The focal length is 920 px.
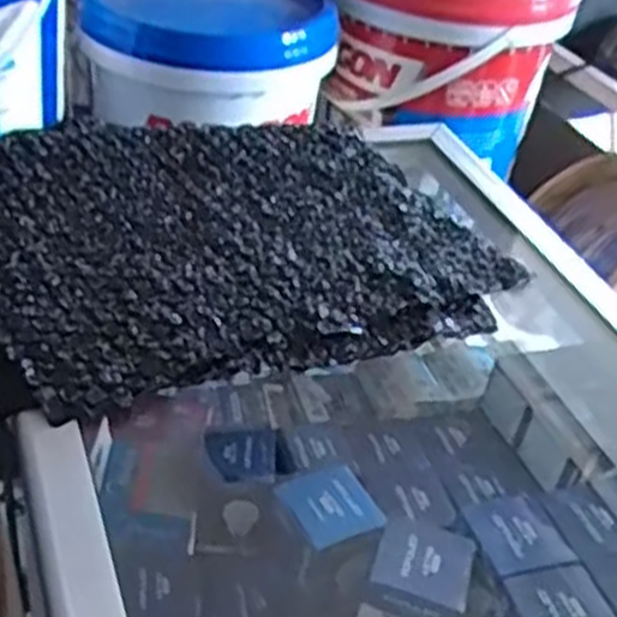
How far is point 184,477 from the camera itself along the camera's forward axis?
1.897ft

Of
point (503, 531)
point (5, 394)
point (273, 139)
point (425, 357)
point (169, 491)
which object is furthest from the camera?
point (273, 139)

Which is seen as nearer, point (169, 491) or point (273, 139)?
point (169, 491)

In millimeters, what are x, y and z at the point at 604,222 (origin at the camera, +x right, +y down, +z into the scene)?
(466, -134, 1506)

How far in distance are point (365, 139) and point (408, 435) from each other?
0.27m

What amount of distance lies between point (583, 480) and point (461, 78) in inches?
28.66

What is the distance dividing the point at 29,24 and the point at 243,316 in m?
0.45

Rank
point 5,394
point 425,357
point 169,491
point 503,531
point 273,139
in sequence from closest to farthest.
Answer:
point 5,394 → point 503,531 → point 169,491 → point 425,357 → point 273,139

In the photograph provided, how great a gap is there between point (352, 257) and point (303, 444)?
5.08 inches

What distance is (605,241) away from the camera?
1.46 metres

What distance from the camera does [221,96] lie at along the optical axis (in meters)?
1.03

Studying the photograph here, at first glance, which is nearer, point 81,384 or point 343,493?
point 81,384

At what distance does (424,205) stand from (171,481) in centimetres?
28.1

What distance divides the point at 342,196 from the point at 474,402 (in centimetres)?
17.9

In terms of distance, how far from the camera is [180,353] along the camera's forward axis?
515 mm

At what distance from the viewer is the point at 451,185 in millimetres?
836

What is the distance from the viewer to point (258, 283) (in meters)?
0.58

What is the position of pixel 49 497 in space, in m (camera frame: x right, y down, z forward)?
(-0.123, 0.090, 0.430)

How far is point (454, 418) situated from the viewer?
620 mm

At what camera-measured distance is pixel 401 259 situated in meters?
0.63

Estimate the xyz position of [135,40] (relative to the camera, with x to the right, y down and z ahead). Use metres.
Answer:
(-0.194, -0.298, 1.037)

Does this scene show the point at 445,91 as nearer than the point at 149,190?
No

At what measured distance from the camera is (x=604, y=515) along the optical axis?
0.55 metres
